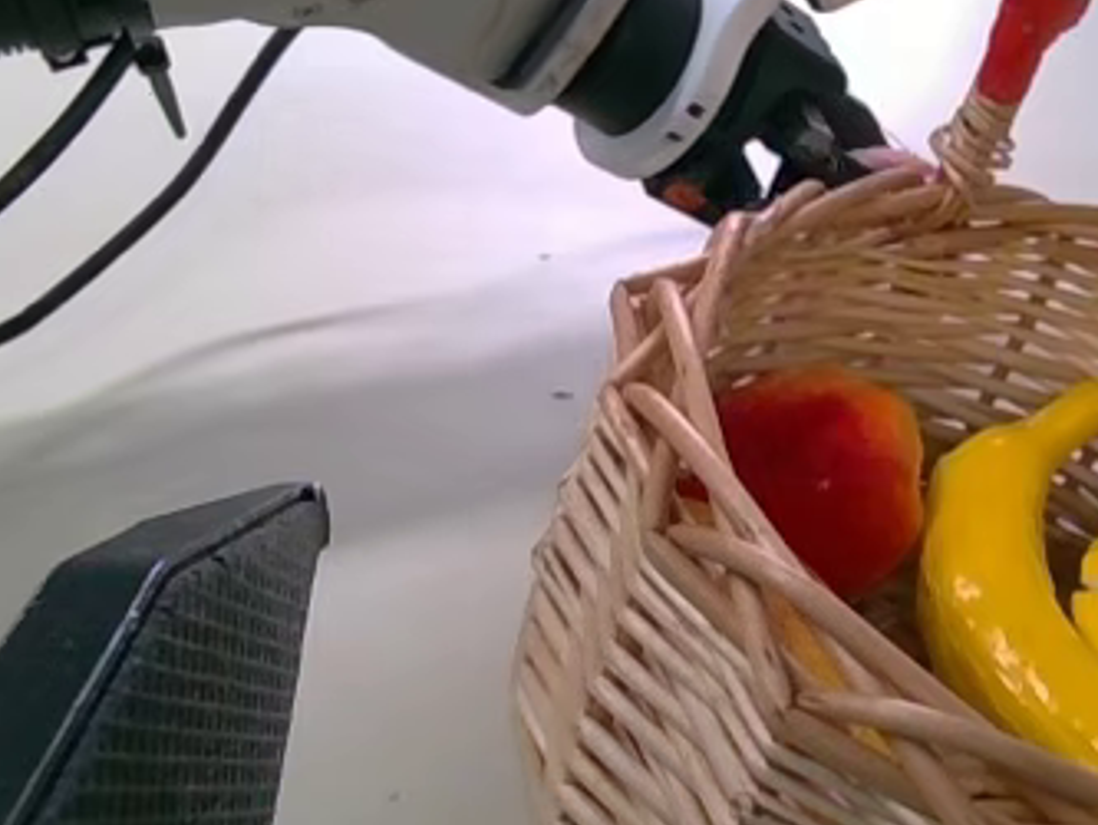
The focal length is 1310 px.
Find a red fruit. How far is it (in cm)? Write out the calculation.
Location: (819, 473)
Opposite edges: (775, 374), (909, 562)
Size in the image = √((909 − 775)² + (562 − 374)²) = 231 px
Actual size ≈ 5.3 cm
Distance from the camera = focal length × actual size ÷ size in the image = 1310 × 5.3 ÷ 231 = 30.1 cm
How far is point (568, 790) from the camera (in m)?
0.23
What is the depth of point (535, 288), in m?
0.41
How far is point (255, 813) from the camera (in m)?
0.09
